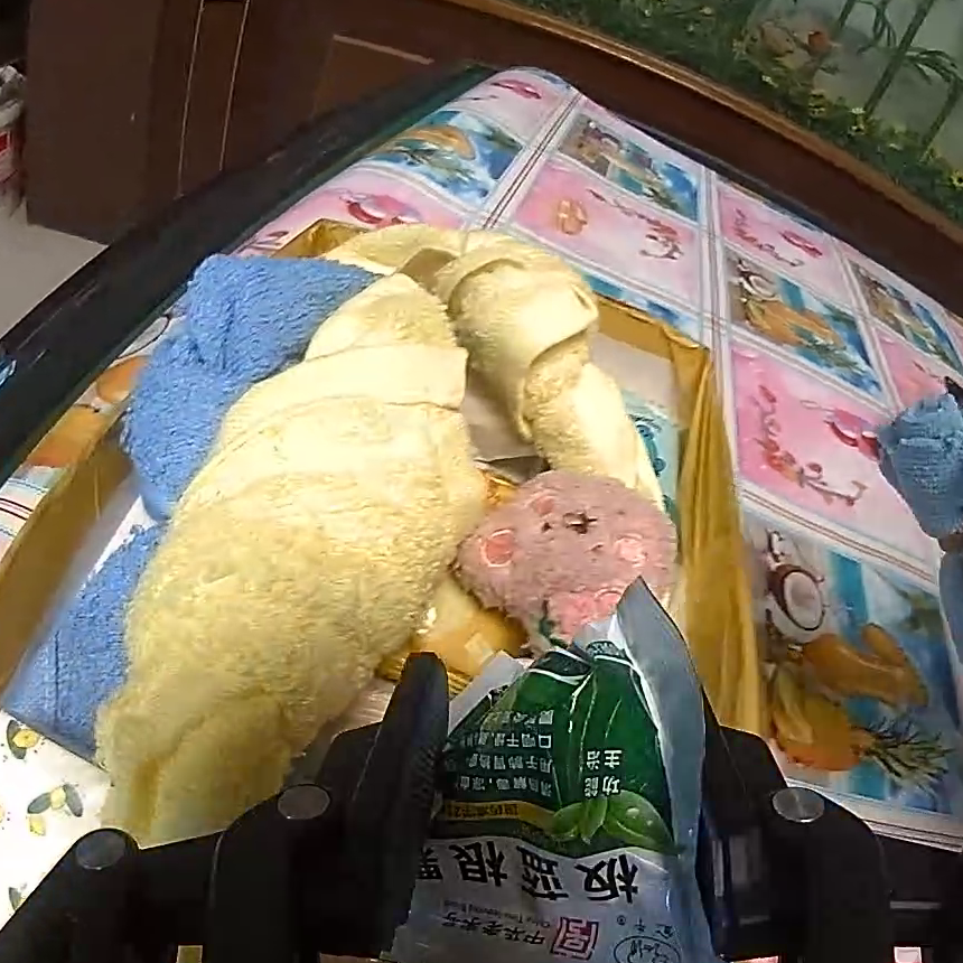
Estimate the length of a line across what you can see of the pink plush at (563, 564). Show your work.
Physical size ~ 4.5 cm
Edge pixels: (512, 616), (636, 493)
Size in pixels = sqrt((636 - 512)**2 + (616 - 493)**2) = 175 px
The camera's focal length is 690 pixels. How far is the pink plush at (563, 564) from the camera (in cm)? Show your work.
Depth = focal length * physical size / size in pixels = 690 * 4.5 / 175 = 17.7 cm
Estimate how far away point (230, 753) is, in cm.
10.3
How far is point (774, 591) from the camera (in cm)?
27.5
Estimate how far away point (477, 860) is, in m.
0.082
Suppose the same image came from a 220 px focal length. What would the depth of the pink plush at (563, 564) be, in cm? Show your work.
Depth = focal length * physical size / size in pixels = 220 * 4.5 / 175 = 5.7 cm
